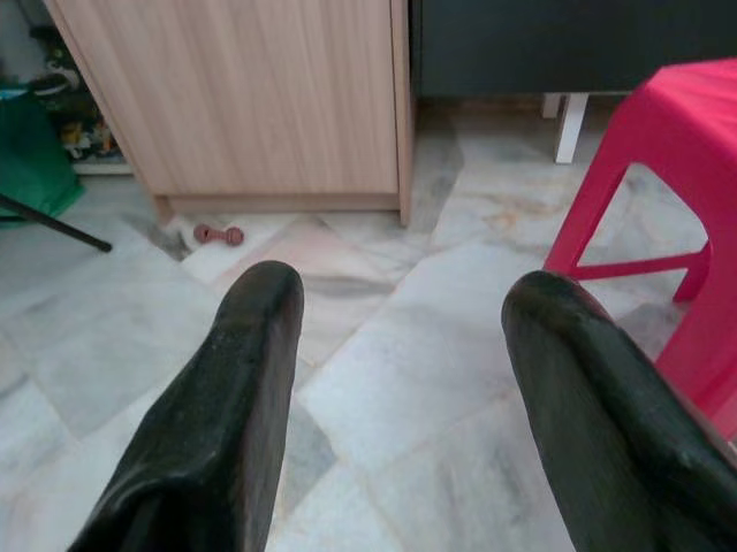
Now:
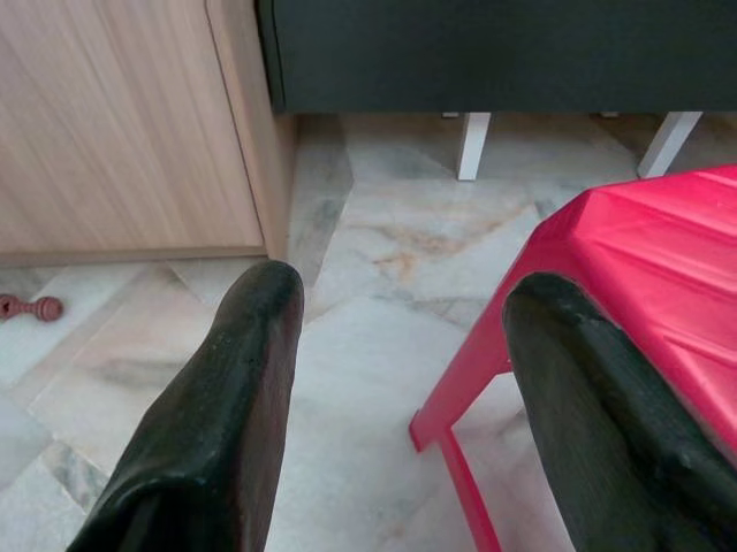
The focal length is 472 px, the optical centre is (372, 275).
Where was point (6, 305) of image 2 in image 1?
[206, 231]
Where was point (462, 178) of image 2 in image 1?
[559, 161]
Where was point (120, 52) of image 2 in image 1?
[327, 31]
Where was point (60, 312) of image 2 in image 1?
[241, 239]
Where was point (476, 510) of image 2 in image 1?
hidden
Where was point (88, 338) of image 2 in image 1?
[260, 259]
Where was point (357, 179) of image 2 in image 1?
[468, 162]
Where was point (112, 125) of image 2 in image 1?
[309, 87]
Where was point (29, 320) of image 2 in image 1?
[220, 243]
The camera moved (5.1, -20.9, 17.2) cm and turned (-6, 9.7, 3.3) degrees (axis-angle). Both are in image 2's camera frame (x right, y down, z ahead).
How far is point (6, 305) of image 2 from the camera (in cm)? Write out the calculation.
Same point in image 1: (206, 231)
Lens distortion: small
Without the rotation = (206, 231) rotated by (6, -9.7, -3.3) degrees = (102, 188)
Disparity in y = 188 − 305 = -117 px
Pixels from centre = 188 − 275 = -87 px
Depth = (focal length × move down − pixels from centre × move ahead) / disparity = (472 × (-20.9) − (-87) × 17.2) / (-117) = (-9864.8 − (-1496.4)) / (-117) = -8368.4 / (-117) = 71.5 cm
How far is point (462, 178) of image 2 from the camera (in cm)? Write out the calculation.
Same point in image 1: (559, 161)
Lens distortion: small
Without the rotation = (559, 161) rotated by (6, -9.7, -3.3) degrees = (468, 106)
Disparity in y = 106 − 178 = -72 px
Pixels from centre = 106 − 275 = -169 px
Depth = (focal length × move down − pixels from centre × move ahead) / disparity = (472 × (-20.9) − (-169) × 17.2) / (-72) = (-9864.8 − (-2906.8)) / (-72) = -6958 / (-72) = 96.6 cm
